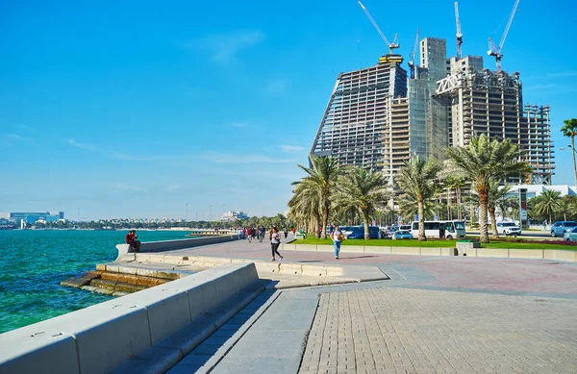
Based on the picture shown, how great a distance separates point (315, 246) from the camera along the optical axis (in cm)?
3428

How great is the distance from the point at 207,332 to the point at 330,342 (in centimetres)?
193

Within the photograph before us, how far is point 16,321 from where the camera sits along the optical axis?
17.4 m

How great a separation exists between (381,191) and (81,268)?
88.2 feet

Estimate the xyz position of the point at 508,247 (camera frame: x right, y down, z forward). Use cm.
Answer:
(1329, 366, 2945)

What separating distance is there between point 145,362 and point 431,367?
10.9 ft

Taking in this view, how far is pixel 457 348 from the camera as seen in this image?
6637 millimetres

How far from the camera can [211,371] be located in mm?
5695

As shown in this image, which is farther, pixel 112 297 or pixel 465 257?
pixel 465 257

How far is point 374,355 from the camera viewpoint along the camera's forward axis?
635 centimetres

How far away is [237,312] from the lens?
31.8 ft

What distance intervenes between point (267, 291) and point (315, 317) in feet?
12.8

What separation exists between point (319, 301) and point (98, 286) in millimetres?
16462

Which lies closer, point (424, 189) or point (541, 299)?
point (541, 299)

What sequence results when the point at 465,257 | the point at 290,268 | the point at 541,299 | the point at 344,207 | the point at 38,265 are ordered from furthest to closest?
the point at 344,207
the point at 38,265
the point at 465,257
the point at 290,268
the point at 541,299

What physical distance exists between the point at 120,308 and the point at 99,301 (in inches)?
603

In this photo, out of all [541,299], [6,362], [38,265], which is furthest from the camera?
[38,265]

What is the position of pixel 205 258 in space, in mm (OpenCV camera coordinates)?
(-4451, 3808, 26062)

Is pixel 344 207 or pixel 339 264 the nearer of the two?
pixel 339 264

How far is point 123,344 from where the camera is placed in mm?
5508

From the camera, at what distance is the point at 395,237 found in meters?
54.6

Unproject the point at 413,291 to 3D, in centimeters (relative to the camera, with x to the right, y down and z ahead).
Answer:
(325, 272, 1262)

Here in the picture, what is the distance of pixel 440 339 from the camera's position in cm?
718
